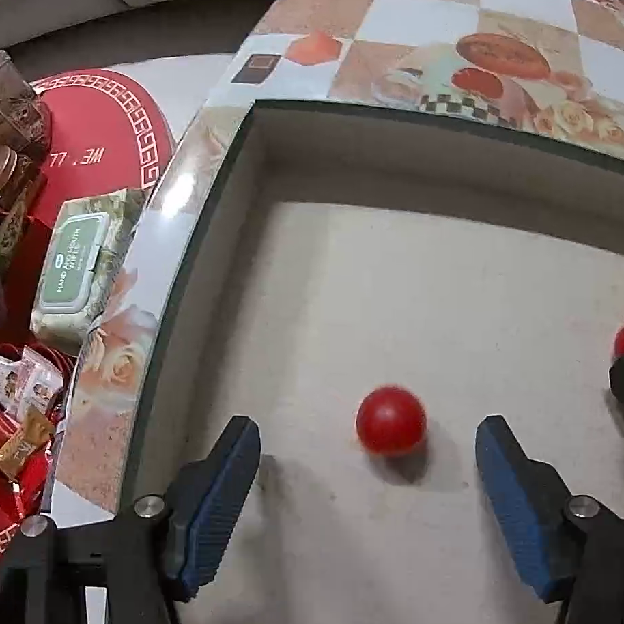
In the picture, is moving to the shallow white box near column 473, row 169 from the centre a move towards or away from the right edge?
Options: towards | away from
towards
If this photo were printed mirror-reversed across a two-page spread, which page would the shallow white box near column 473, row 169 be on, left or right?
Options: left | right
left
